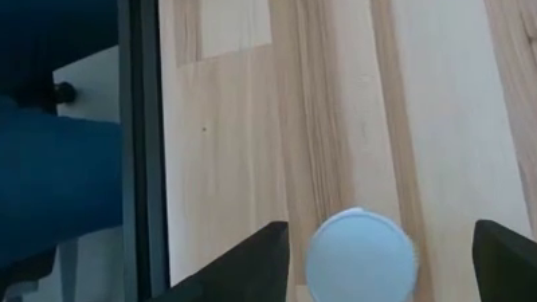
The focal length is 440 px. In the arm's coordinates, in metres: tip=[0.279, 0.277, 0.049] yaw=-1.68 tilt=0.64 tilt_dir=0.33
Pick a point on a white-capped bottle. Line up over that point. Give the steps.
White-capped bottle: pixel (360, 266)
Spot straight below the gripper: (376, 238)
Error right in the picture ≈ -0.001 m
Error up in the picture ≈ -0.007 m
Picture right, in the arm's axes = (cos(yaw), sin(yaw)) = (cos(-1.68), sin(-1.68)) = (-0.109, -0.994)
Picture up, in the arm's axes = (-sin(yaw), cos(yaw)) = (0.994, -0.109)
Move = error right × picture right + error up × picture up = -0.001 × (-0.109, -0.994) + (-0.007) × (0.994, -0.109) = (-0.007, 0.002) m
New position = tip + move = (0.279, 0.277) + (-0.007, 0.002) = (0.272, 0.279) m
Distance to move = √((-0.007)² + 0.002²) = 0.007 m
Lined up to begin with (within 0.02 m)? 0.007 < 0.02, so yes
